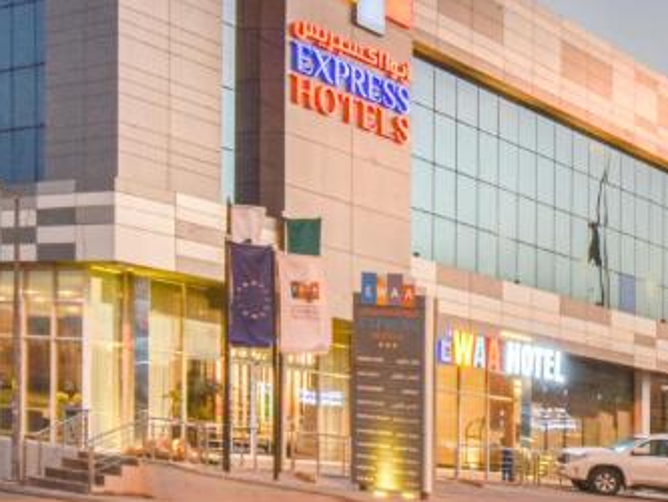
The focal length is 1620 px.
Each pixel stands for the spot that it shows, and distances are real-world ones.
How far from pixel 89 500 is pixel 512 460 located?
21.3 m

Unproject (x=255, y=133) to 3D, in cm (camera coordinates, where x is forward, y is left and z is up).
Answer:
(4471, 212, 322)

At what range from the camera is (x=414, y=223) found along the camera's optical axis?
51.0 meters

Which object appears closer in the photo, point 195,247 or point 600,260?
point 195,247

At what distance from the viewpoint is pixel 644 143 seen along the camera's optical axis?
2583 inches

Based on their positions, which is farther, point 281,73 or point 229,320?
point 281,73

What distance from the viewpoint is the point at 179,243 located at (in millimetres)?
42072

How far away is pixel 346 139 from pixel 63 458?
13.0 meters

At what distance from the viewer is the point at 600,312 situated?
6266cm

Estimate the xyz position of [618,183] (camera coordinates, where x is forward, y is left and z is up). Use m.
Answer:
(65.25, -11.60, 2.73)

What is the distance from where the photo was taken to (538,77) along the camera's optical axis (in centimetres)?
5733

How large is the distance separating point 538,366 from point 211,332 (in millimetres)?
16650

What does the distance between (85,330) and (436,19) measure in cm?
1611

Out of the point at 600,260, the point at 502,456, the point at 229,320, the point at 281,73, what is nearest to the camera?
the point at 229,320

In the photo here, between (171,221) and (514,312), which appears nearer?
(171,221)

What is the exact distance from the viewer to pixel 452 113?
53.5 meters

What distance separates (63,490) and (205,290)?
9.59 metres

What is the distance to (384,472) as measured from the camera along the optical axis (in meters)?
37.5

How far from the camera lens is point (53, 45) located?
41.9 meters

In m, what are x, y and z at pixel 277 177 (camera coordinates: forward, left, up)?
(44.19, 1.50, 1.99)

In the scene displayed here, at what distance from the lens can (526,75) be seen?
5643 centimetres

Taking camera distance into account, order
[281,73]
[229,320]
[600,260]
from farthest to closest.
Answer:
[600,260] > [281,73] > [229,320]

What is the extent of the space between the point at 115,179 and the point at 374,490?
9.98 meters
